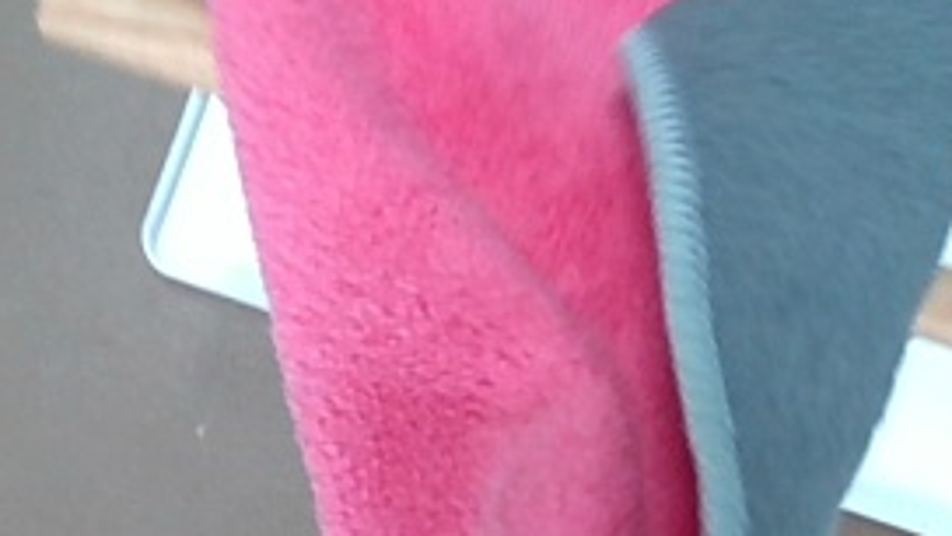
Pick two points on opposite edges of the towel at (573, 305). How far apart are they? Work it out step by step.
Real size ≈ 8.3 cm
Edge pixels: (280, 362), (946, 233)
Size in the image = √((946 − 280)² + (362 − 233)²) = 678 px
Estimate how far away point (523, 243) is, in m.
0.16
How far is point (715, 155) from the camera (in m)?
0.16
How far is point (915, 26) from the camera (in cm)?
18.0
